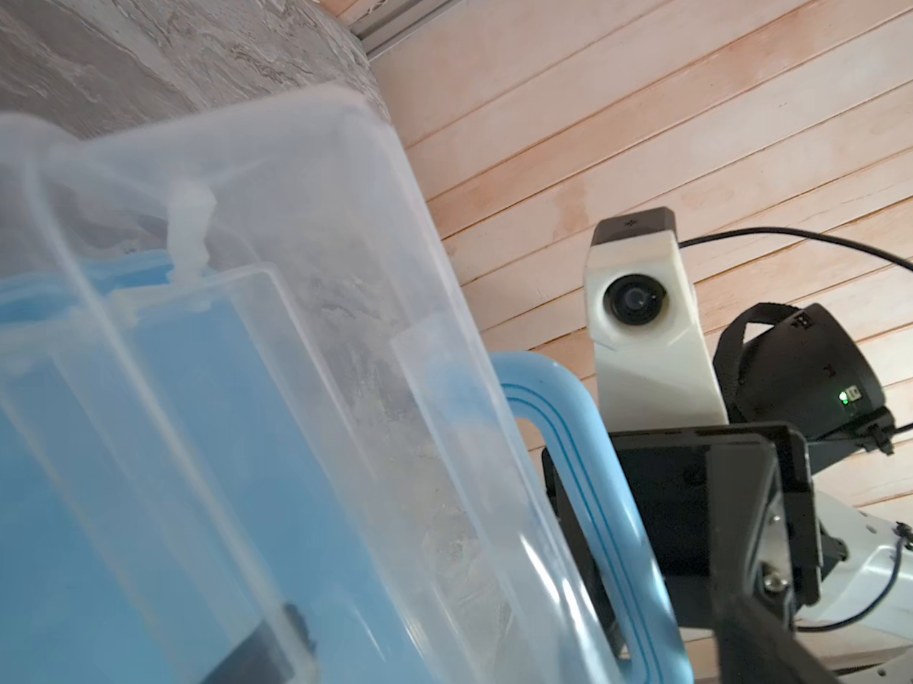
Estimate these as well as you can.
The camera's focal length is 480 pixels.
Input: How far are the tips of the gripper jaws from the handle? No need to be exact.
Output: Roughly 6 cm
